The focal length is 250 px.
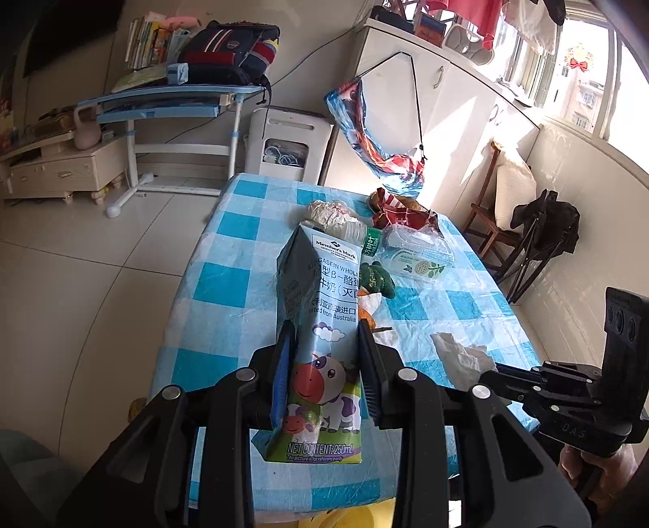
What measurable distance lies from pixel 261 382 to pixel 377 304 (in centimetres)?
21.0

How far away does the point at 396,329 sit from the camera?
26.7 centimetres

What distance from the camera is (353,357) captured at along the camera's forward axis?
10.4 centimetres

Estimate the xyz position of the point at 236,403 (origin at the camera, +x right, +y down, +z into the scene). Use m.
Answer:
(-0.027, 0.042, 0.064)

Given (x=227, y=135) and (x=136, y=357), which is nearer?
(x=136, y=357)

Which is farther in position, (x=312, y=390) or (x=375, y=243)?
(x=375, y=243)

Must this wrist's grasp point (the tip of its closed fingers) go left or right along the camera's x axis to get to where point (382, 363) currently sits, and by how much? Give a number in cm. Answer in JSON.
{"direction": "right", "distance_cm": 2.3}

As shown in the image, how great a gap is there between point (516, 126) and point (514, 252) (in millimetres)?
730

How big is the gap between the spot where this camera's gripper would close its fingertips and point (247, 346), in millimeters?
110

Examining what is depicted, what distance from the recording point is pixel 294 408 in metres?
0.085

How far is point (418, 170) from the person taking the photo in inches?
42.62

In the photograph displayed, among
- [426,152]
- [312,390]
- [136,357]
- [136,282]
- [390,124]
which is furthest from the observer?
[426,152]

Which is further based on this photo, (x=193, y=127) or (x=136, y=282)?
(x=193, y=127)

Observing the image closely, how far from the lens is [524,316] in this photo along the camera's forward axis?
1.098m

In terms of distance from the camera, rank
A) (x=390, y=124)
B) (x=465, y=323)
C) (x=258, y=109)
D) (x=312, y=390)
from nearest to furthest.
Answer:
(x=312, y=390)
(x=465, y=323)
(x=258, y=109)
(x=390, y=124)

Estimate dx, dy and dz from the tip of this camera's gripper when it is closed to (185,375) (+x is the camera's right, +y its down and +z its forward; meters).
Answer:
(-0.113, 0.057, 0.037)

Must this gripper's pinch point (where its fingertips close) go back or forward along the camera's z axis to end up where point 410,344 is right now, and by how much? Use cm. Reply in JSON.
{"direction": "forward", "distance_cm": 12.4}

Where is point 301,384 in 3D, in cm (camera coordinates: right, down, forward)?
(-0.9, 4.8, 9.1)

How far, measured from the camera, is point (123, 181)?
102.6 cm

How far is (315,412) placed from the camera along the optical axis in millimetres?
86

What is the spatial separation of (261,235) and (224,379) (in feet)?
0.893

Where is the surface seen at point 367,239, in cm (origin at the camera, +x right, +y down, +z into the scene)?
(5.7, -3.1, 31.9)

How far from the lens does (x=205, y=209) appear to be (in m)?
1.088

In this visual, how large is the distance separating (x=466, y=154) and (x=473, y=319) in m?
1.159

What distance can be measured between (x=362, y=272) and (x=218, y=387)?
236mm

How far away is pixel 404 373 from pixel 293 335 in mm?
52

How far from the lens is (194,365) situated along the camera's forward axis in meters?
0.178
